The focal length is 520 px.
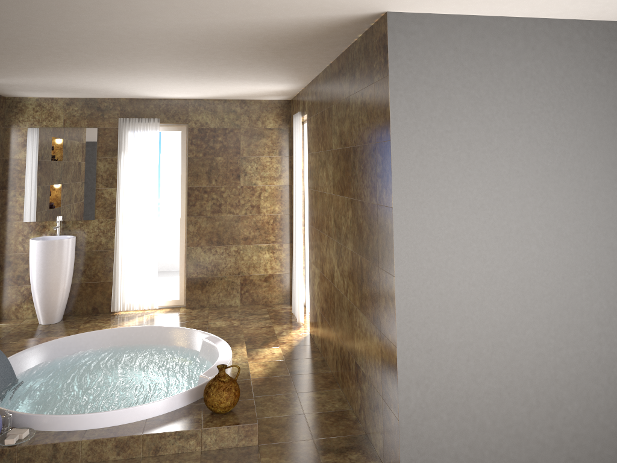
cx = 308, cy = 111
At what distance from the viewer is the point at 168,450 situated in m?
3.02

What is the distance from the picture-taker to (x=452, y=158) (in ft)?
9.38

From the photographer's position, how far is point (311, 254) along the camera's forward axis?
513 centimetres

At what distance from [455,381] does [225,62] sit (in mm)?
2769

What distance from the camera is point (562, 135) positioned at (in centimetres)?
299

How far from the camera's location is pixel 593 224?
117 inches

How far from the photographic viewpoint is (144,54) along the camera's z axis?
3895 millimetres

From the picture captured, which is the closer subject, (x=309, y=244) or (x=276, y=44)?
(x=276, y=44)

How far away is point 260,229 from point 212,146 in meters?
1.17

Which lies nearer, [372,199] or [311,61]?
[372,199]

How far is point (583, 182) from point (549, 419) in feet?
4.25

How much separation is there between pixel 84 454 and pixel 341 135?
251 cm

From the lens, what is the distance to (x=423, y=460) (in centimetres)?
266

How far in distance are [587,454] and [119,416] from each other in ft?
8.74

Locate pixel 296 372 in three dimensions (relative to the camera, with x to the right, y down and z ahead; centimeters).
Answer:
(-9, 211, 421)

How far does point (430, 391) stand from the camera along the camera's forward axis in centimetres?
270

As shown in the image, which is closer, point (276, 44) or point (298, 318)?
point (276, 44)

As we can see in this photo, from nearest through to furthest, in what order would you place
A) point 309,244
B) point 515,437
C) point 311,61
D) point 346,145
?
point 515,437
point 346,145
point 311,61
point 309,244

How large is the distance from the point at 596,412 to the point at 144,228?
4.80 metres

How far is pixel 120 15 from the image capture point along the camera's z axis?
290 centimetres

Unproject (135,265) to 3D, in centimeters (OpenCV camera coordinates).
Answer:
(-202, 180, 609)

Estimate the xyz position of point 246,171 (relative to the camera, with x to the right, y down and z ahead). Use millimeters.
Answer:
(-763, 739, 6436)

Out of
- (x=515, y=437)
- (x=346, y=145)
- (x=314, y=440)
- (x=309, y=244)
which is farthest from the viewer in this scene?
(x=309, y=244)
